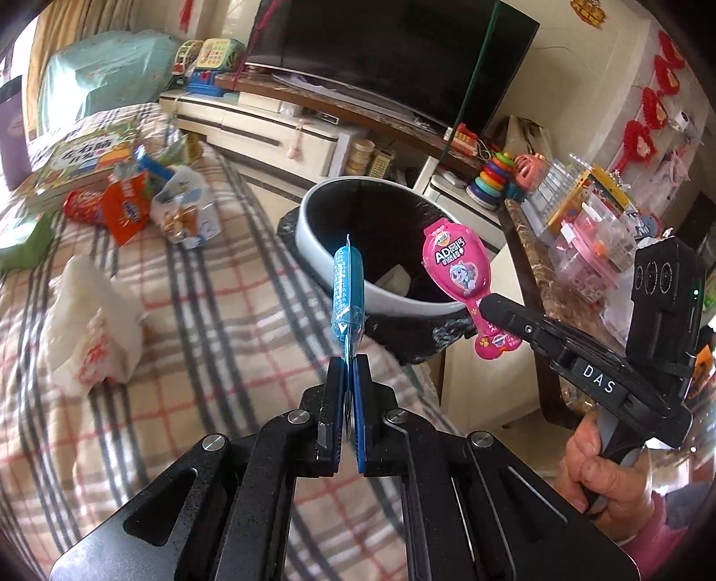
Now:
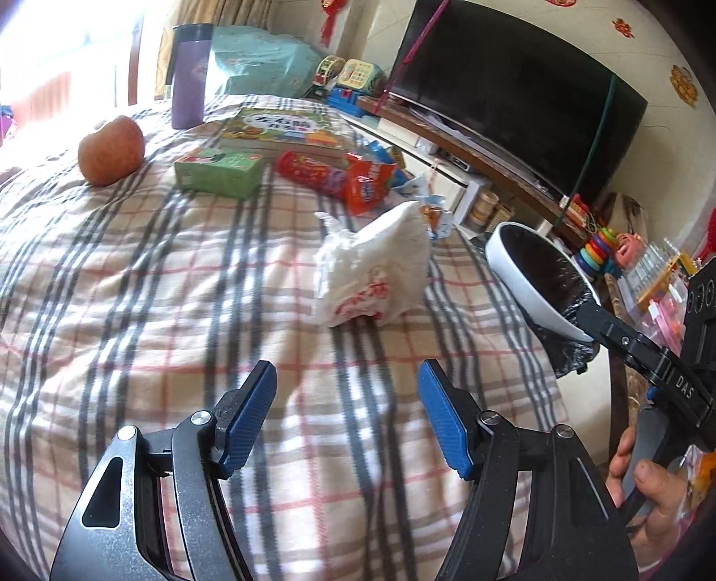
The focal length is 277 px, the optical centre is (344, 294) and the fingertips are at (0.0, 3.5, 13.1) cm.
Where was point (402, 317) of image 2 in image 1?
[149, 365]
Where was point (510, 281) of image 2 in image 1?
[316, 262]
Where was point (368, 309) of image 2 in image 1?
[94, 377]
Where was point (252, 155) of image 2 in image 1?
[41, 212]
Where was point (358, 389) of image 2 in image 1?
[113, 456]
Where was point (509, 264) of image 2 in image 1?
[310, 242]
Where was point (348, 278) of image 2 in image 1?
[66, 352]
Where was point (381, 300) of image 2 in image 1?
[101, 364]
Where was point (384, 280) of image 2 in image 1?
[98, 342]
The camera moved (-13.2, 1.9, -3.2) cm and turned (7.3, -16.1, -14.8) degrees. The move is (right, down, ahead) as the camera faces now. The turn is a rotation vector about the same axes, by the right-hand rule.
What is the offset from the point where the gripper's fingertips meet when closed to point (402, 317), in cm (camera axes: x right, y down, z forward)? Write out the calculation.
In image 1: (149, 365)
Lens distortion: too large to triangulate
Estimated depth ≈ 19.7 cm
Right of the camera = (x − centre x) × depth / focal length = (402 − 344) × 19.7 / 277 = 4.1 cm
Down from the camera = (y − centre y) × depth / focal length = (317 − 294) × 19.7 / 277 = 1.6 cm
Offset = (right, down, depth) − fingertips = (4.1, 1.6, 19.7) − (0.0, 3.5, 13.1) = (4.1, -1.9, 6.6) cm
If I closed now, would that point be between the fingertips? no
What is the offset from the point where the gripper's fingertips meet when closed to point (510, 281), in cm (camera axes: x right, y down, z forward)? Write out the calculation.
In image 1: (316, 262)
Lens distortion: too large to triangulate
Estimated depth ≈ 25.3 cm
Right of the camera ≈ 17.5 cm
Down from the camera ≈ -1.4 cm
Offset = (right, down, depth) − fingertips = (17.5, -1.4, 25.3) − (0.0, 3.5, 13.1) = (17.5, -4.9, 12.2) cm
If I closed now, would that point be between the fingertips? no
